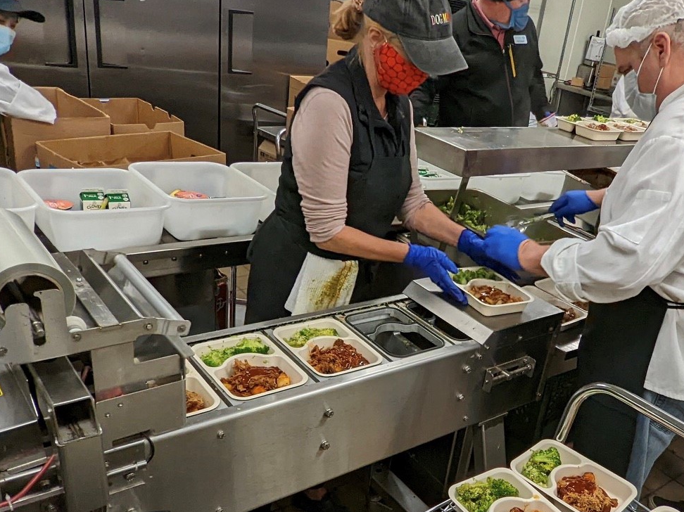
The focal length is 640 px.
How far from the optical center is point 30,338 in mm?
1101

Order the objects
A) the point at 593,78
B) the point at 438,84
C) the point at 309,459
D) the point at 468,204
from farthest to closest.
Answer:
1. the point at 593,78
2. the point at 438,84
3. the point at 468,204
4. the point at 309,459

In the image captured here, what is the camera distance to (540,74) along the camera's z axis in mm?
4167

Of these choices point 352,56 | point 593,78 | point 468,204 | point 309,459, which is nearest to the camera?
point 309,459

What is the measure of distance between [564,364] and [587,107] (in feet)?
23.3

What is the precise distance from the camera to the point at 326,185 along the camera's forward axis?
1977mm

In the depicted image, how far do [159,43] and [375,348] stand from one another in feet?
13.5

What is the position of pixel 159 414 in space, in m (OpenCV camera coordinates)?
(-0.38, 0.33, 1.35)

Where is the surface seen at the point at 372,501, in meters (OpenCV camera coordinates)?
(0.13, 1.06, 2.69)

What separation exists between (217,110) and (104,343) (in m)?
4.72

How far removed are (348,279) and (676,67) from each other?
123cm

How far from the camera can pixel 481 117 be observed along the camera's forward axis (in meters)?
3.76

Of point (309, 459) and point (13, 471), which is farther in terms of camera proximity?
point (309, 459)

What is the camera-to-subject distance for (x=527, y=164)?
2.50m

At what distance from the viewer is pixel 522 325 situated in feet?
6.69

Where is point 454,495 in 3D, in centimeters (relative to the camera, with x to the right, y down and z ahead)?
(30, 63, 163)

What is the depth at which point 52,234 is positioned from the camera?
2.01 metres

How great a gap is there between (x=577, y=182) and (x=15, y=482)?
291 centimetres

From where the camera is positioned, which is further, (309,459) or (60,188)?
(60,188)

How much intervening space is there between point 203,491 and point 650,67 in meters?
1.71

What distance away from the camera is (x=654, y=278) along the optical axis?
1.69 m

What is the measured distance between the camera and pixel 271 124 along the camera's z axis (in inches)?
223

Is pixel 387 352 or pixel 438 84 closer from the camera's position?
pixel 387 352
